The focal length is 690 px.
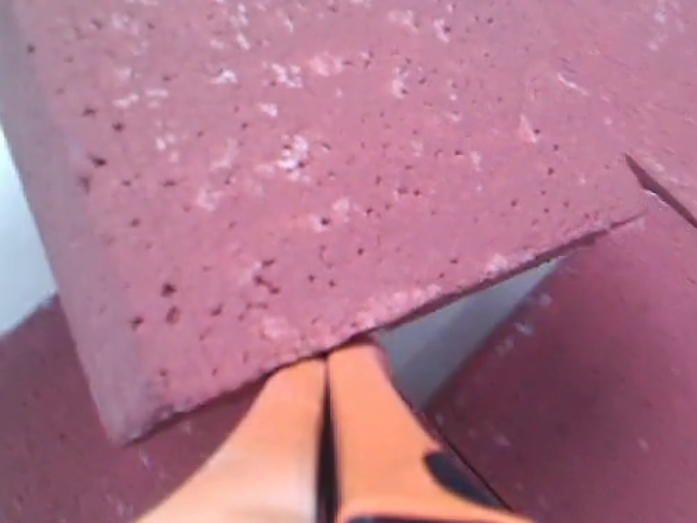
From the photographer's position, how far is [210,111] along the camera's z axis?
114 millimetres

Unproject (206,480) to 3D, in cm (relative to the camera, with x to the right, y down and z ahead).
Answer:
(-1.5, 2.3, 7.6)

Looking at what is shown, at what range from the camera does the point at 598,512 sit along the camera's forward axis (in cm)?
20.9

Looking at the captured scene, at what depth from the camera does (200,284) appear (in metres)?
0.10

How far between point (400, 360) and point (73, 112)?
0.15 m

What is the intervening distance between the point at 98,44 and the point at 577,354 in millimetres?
171

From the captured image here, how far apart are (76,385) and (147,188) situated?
0.10 meters

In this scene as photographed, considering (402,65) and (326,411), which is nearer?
(326,411)

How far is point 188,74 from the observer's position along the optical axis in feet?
0.38

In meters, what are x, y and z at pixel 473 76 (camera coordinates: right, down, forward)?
(0.025, -0.037, 0.136)

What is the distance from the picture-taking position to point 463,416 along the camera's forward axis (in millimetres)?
214

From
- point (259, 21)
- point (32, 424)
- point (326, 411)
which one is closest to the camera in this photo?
point (326, 411)

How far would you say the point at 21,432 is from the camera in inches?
7.20

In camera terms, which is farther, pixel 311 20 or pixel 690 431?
pixel 690 431

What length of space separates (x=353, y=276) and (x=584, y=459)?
13.3 cm

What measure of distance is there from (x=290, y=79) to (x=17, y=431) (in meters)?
0.12

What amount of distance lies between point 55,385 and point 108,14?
0.363 feet

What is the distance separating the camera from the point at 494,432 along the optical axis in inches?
8.40

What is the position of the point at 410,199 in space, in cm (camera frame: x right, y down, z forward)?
(1.1, -1.1, 12.2)

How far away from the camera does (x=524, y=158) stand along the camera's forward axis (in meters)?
0.13

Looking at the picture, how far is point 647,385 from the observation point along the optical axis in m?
0.22

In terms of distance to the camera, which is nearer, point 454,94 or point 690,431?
point 454,94

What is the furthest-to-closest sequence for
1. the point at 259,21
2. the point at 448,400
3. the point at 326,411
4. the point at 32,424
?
the point at 448,400, the point at 32,424, the point at 259,21, the point at 326,411
